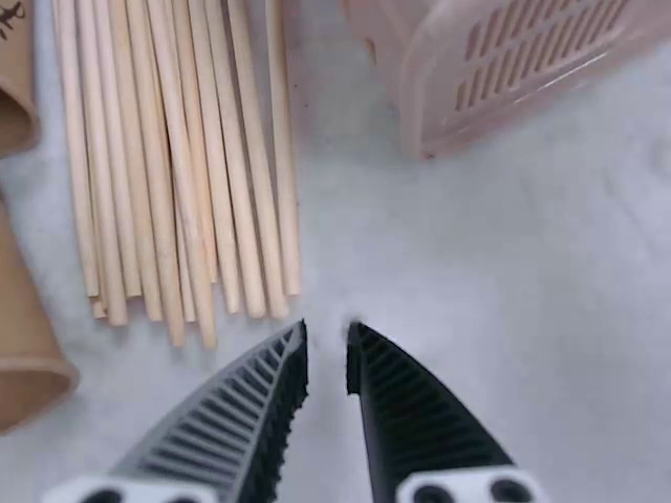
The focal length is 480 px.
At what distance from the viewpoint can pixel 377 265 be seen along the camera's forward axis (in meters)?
0.17

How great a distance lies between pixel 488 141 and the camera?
0.17 metres

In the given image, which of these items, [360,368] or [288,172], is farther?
[288,172]

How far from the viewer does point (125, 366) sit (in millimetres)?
181

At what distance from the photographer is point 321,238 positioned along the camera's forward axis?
17.5 centimetres

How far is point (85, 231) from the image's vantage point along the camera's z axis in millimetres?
178

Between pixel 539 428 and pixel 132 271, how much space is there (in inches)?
6.01

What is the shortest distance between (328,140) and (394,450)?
119mm

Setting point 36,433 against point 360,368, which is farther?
point 36,433

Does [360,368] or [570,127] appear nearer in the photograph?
[360,368]

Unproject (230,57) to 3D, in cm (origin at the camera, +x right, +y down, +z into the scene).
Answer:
(-3.5, -7.0, 17.6)

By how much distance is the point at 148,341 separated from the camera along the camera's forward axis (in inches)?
7.12

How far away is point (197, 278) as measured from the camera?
171 millimetres

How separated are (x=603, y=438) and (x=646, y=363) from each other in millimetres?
29

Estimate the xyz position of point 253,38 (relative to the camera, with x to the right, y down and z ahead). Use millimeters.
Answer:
(-27, -77, 177)

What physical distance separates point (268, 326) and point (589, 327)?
0.364 feet

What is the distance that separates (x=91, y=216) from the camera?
0.18 metres

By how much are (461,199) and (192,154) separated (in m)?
0.10

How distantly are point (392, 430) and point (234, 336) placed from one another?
0.325 ft

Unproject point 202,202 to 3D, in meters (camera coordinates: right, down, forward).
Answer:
(-0.045, -0.016, 0.174)

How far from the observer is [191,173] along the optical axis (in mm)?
173
